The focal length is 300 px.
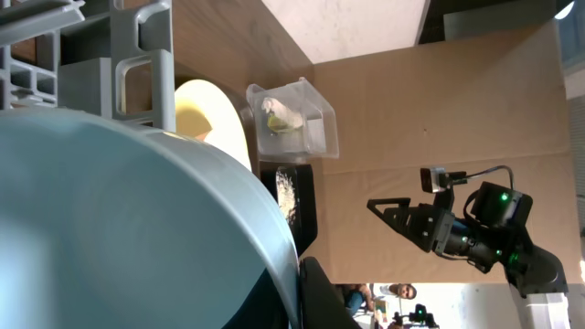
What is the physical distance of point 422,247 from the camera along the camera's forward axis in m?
0.416

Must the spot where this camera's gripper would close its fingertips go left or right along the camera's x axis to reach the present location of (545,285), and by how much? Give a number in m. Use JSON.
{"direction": "right", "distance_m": 0.363}

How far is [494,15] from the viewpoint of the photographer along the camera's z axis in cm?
92.8

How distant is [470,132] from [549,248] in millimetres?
422

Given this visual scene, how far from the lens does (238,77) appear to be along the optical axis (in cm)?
50.4

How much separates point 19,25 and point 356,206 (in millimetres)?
1018

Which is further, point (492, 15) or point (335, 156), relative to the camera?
point (492, 15)

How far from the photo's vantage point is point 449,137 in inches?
38.26

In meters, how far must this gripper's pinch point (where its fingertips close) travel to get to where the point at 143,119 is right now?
0.144

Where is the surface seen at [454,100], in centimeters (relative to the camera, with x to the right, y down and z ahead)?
(51.9, -20.9, 96.2)

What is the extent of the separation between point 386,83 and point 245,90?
25.84 inches

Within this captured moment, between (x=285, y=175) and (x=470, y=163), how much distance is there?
2.139ft

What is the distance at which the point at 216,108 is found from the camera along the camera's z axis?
15.80 inches

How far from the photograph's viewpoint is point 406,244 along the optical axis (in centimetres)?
102.2

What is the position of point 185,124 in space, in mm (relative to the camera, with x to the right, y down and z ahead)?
(-128, -47, 345)

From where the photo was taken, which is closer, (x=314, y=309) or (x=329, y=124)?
(x=314, y=309)

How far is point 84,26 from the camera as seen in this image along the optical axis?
0.201 m

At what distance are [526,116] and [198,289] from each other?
3.636 feet

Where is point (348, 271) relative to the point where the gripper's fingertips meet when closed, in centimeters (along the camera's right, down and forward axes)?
(19.7, 35.8, 99.1)

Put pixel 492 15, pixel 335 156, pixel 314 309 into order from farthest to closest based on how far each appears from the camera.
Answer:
1. pixel 492 15
2. pixel 335 156
3. pixel 314 309

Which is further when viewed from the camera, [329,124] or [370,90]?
[370,90]

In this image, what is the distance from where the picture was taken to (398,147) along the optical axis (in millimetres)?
1020

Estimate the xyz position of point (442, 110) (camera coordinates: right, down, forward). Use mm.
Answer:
(486, -181, 974)

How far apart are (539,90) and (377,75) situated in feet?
1.590

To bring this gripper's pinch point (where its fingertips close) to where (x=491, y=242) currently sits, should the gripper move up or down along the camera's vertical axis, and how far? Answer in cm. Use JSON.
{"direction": "down", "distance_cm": 8.8}

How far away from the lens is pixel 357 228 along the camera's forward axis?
3.520 ft

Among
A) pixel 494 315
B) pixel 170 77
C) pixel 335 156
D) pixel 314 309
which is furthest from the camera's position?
pixel 494 315
